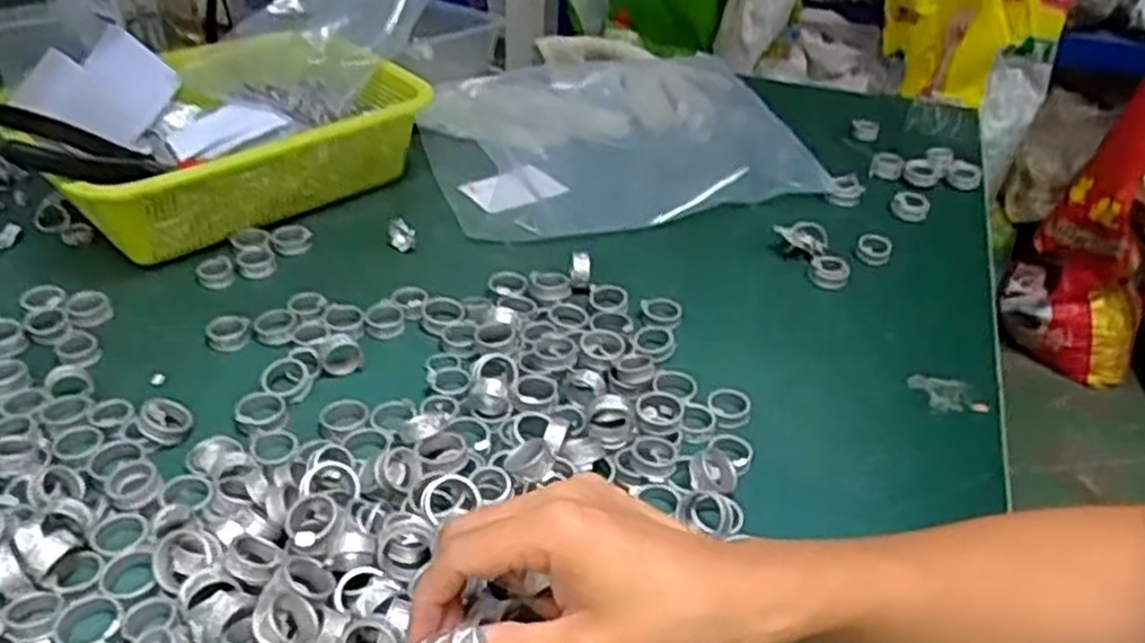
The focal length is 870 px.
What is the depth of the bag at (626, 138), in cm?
74.0
